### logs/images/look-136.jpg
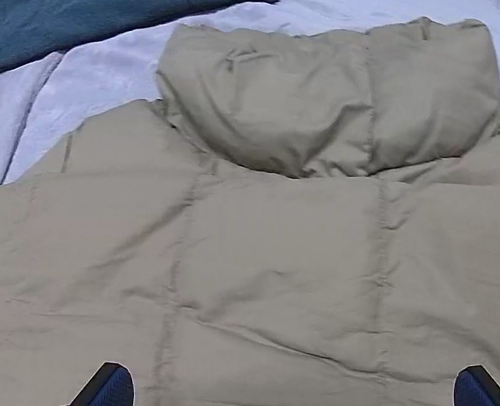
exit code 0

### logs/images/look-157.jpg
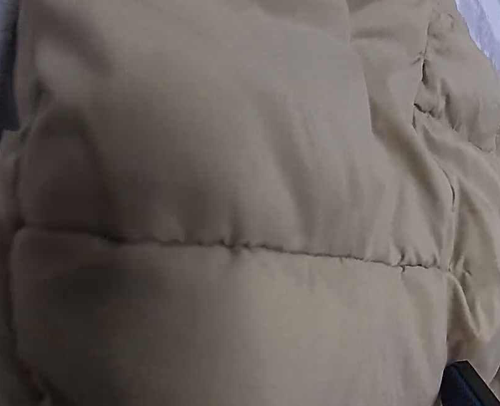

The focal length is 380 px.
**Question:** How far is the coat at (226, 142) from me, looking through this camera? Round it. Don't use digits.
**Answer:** five centimetres

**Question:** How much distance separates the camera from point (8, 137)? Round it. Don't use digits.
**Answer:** six centimetres

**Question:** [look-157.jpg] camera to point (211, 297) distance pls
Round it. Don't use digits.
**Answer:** five centimetres

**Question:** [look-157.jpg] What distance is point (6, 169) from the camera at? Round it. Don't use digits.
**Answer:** five centimetres

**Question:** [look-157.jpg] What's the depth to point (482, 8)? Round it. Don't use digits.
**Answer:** fifty-four centimetres

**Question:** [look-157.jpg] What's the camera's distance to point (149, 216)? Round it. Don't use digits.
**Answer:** five centimetres

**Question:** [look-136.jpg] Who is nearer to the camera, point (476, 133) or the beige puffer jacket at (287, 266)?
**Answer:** the beige puffer jacket at (287, 266)

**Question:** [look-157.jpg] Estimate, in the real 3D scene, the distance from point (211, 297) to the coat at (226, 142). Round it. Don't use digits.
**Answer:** two centimetres

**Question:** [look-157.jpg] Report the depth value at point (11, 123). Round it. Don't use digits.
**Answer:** seven centimetres

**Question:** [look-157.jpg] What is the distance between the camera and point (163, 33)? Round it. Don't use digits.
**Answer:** five centimetres

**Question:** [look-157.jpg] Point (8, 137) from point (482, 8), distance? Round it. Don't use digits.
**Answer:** seventy-five centimetres

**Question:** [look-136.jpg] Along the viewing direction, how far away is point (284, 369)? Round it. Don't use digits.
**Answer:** fourteen centimetres

